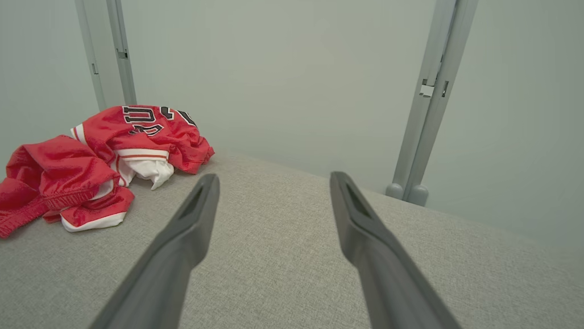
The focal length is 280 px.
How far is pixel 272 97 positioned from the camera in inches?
29.98

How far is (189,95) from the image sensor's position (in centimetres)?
87.3

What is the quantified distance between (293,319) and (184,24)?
0.83 m

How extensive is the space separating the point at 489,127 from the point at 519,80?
0.10 m

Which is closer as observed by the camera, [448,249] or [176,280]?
[176,280]

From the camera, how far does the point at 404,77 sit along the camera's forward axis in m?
0.62

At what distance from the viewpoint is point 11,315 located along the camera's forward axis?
211mm

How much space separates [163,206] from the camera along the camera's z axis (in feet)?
1.14

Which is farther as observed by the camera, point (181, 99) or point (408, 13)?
point (181, 99)

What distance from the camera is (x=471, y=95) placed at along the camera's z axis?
601 millimetres

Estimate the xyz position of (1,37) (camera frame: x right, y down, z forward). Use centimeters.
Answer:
(-74.2, -32.7, 60.9)

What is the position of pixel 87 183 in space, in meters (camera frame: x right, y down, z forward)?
(-0.236, 0.022, 0.299)

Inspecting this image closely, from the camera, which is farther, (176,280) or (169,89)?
(169,89)

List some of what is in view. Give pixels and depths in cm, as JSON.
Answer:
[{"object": "garment", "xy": [88, 166], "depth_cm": 31.6}]

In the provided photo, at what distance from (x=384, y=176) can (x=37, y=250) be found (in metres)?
0.68

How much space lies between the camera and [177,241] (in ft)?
0.24

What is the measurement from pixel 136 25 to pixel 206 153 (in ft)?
2.30

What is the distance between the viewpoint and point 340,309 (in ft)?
0.80
